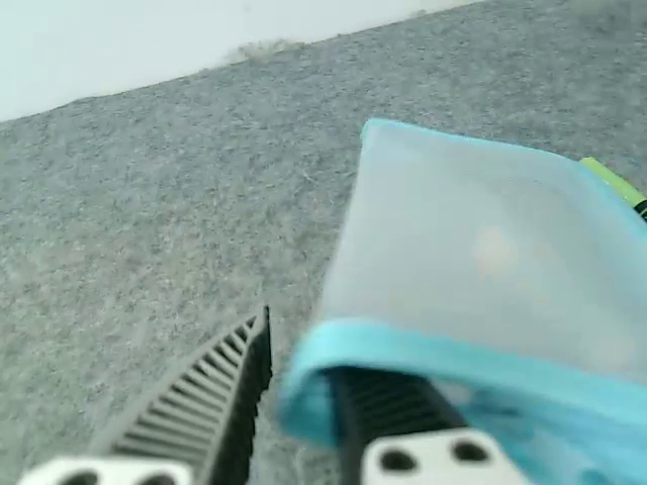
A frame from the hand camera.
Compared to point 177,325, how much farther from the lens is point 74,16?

9.3 centimeters

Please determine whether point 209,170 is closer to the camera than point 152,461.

no

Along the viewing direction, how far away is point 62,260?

25.4 centimeters

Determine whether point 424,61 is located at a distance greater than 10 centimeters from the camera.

yes

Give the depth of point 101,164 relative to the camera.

29.8 centimeters

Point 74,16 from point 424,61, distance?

24.0 centimeters

